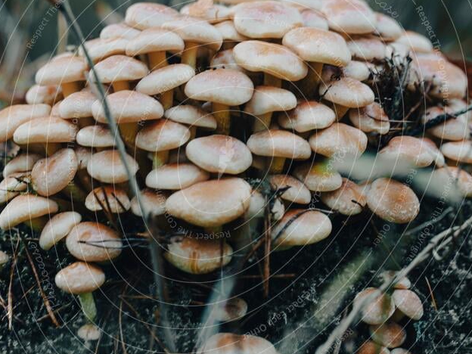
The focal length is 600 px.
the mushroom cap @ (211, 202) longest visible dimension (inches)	1.6
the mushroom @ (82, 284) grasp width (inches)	0.8
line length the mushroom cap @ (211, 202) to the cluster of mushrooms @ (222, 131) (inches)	2.0
